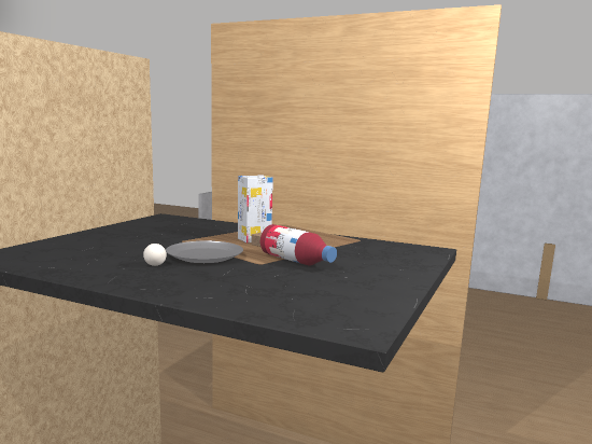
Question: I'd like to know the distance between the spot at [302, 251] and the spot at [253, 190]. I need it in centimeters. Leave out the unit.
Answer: 25.6

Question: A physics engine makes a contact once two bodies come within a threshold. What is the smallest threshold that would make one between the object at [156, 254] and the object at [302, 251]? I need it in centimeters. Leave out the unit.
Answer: 19.7

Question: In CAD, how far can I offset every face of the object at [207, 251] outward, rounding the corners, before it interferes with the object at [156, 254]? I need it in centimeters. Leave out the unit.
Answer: 1.4

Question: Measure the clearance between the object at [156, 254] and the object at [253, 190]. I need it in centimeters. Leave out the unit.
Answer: 24.5

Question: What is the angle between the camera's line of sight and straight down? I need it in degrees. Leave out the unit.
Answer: 80

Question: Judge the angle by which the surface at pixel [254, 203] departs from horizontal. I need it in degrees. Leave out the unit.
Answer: 90

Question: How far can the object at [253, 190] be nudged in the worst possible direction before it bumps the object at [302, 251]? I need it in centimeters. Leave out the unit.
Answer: 10.6

